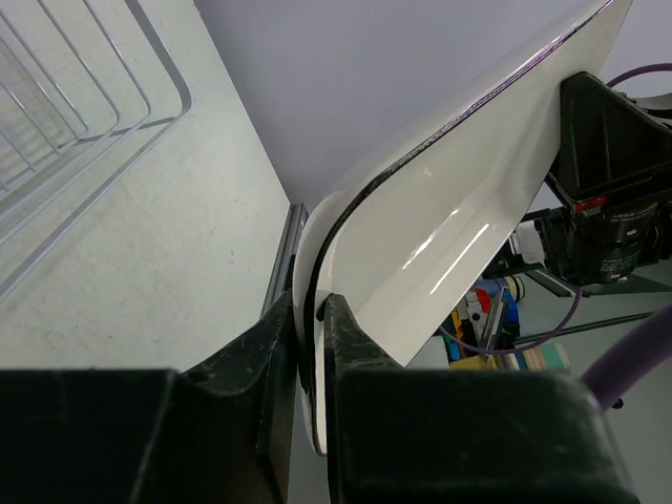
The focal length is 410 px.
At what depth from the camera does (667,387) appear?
248.3 centimetres

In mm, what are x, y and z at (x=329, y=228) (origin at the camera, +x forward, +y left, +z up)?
(119, 0, 8)

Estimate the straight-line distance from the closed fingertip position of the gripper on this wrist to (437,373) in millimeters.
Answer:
116

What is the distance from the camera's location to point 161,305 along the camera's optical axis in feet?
1.40

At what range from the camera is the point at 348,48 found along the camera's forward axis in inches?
31.00

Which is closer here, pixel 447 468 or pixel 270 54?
pixel 447 468

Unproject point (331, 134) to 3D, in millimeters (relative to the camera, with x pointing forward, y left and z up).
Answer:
(890, -7, 261)

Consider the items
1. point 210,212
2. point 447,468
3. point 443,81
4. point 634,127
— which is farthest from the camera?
point 443,81

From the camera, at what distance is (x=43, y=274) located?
30.7 centimetres

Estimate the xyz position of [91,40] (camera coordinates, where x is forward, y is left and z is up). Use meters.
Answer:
(0.425, 0.246, 0.225)

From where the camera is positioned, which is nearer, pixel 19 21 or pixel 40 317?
pixel 40 317

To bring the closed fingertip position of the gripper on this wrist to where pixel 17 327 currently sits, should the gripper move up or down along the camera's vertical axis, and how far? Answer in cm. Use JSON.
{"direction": "down", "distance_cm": 3.2}

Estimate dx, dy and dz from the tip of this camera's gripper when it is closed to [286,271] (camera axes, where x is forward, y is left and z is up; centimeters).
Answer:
(63.4, 7.4, -1.3)

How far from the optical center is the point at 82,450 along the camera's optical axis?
0.102 ft

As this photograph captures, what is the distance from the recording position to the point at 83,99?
392 millimetres

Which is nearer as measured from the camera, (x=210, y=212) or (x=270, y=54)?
(x=210, y=212)

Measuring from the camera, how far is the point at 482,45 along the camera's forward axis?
77.5 centimetres

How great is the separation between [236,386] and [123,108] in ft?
1.54

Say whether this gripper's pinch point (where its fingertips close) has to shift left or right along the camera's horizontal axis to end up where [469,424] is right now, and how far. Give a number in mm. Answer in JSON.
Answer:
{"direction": "right", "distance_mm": 16}

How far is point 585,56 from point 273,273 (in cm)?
57.6

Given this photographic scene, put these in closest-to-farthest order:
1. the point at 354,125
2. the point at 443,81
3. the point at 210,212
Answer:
the point at 210,212 < the point at 443,81 < the point at 354,125

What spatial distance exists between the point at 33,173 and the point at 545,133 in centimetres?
37.5

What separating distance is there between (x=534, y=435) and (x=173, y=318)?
1.482 feet

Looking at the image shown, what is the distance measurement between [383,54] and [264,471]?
2.777ft

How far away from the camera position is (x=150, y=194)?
457 mm

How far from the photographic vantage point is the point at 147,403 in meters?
0.03

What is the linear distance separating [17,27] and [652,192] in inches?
19.95
